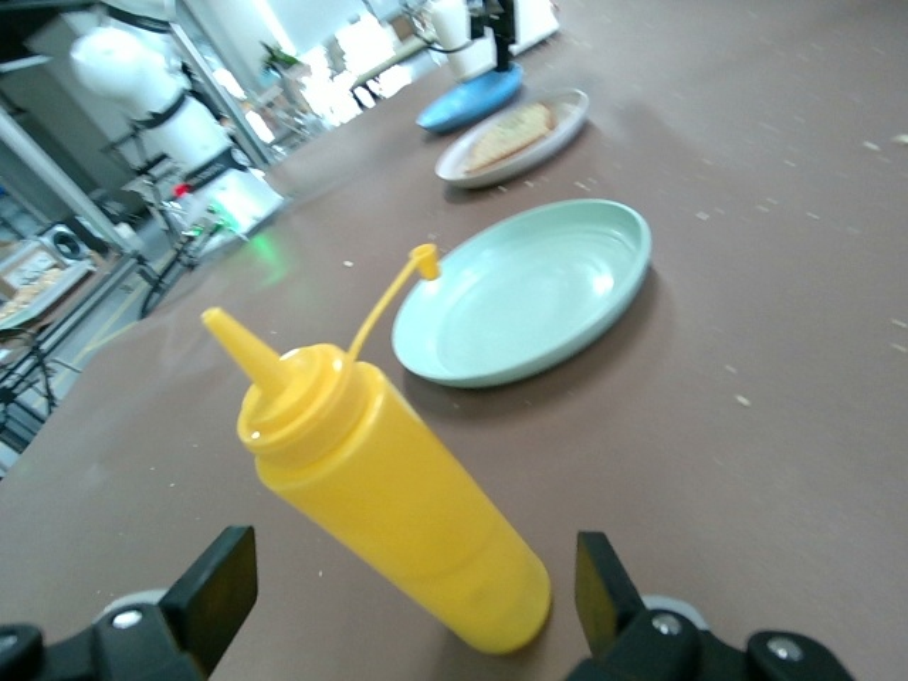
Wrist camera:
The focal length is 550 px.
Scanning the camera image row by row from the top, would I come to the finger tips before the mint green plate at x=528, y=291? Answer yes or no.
No.
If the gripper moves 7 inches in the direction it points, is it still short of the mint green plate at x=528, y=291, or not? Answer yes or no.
yes
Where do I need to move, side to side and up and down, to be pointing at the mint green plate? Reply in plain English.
3 inches right and 3 inches up in the gripper frame.
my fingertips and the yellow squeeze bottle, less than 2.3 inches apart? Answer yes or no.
yes
